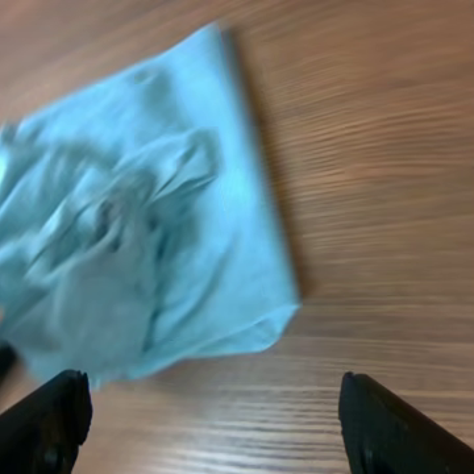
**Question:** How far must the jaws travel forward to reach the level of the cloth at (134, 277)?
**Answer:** 0.176 metres

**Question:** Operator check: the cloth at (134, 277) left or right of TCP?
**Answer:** left

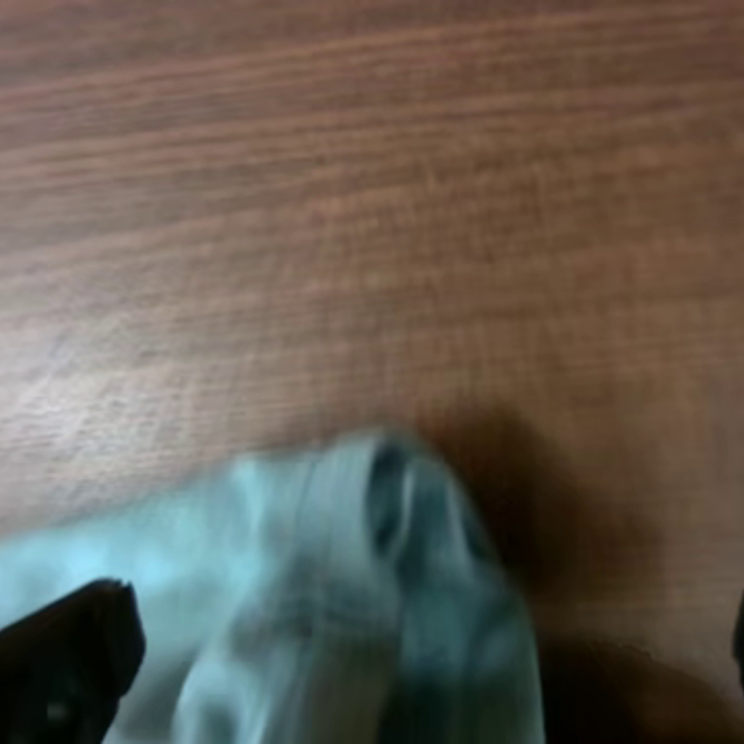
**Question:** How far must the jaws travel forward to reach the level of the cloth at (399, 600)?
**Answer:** 0.025 metres

